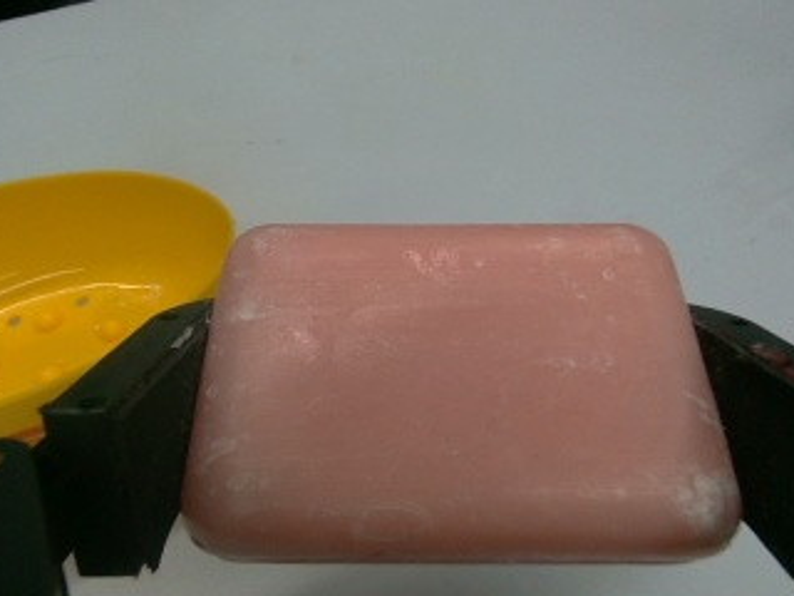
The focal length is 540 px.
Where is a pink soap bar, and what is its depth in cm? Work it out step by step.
Location: (457, 413)
Endpoints: (202, 393), (710, 393)
Apparent span = 710 - 202 = 508 px
True span ≈ 7.2 cm
Distance = focal length · true span / apparent span = 540 · 7.2 / 508 = 7.7 cm
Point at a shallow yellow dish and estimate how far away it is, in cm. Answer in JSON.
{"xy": [18, 271], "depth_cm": 16.8}
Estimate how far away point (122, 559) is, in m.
0.07
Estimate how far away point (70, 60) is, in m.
0.29
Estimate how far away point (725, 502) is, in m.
0.07
